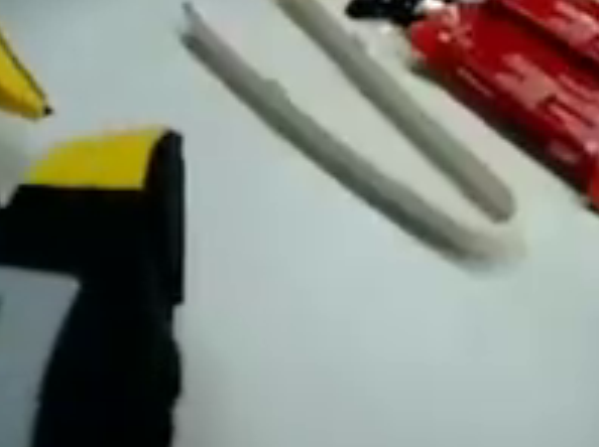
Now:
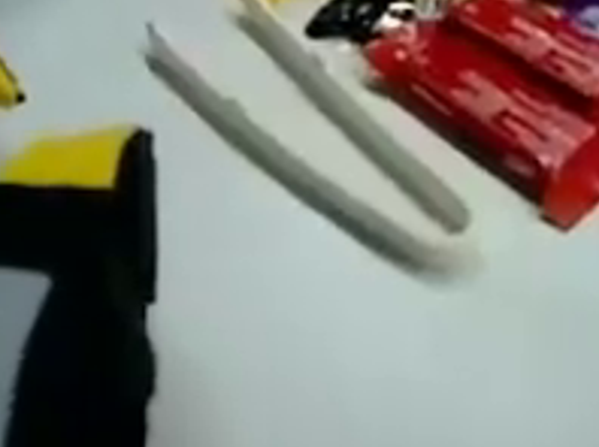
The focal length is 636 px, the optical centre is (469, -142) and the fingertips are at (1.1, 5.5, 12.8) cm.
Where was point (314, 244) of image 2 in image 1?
[355, 230]
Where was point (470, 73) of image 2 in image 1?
[515, 58]
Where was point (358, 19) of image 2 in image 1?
[400, 0]
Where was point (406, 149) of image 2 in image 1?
[451, 134]
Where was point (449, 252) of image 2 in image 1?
[492, 239]
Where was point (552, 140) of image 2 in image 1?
[598, 126]
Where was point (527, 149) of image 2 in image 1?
[573, 135]
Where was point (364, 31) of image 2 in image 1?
[406, 13]
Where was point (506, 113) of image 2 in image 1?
[553, 99]
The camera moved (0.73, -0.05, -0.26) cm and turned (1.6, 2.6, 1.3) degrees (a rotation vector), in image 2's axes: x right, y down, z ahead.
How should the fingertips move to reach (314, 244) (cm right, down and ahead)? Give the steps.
In image 1: (355, 230)
Lens distortion: too large to triangulate
Estimated depth ~ 14.6 cm
Right of the camera ~ -4.2 cm
Down from the camera ~ 10.5 cm
From the fingertips = (right, down, depth) - fingertips = (-4.2, 10.5, 14.6) - (1.1, 5.5, 12.8) = (-5.3, 5.0, 1.8) cm
Between the fingers? no
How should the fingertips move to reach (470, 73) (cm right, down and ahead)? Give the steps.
In image 1: (515, 58)
Lens distortion: too large to triangulate
Estimated depth ~ 19.8 cm
Right of the camera ~ 0.0 cm
Down from the camera ~ 7.0 cm
From the fingertips = (right, down, depth) - fingertips = (0.0, 7.0, 19.8) - (1.1, 5.5, 12.8) = (-1.1, 1.5, 7.0) cm
Between the fingers? no
